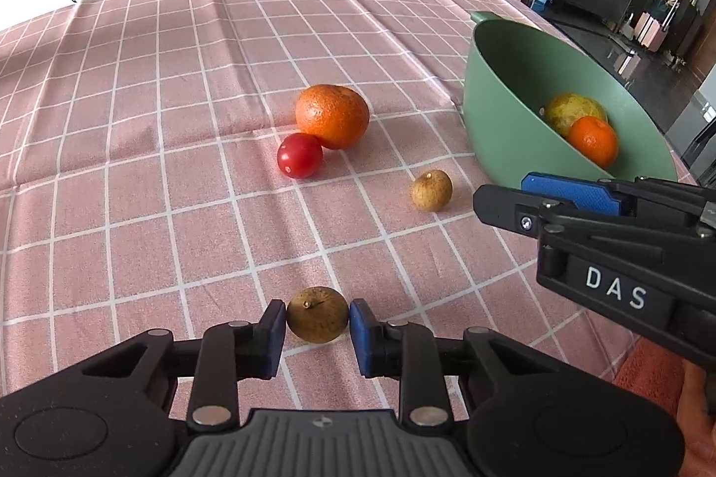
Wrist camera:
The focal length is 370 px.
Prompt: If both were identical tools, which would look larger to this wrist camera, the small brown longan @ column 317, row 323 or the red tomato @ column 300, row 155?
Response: The small brown longan

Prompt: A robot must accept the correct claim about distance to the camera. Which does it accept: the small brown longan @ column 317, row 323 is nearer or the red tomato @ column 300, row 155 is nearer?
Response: The small brown longan is nearer

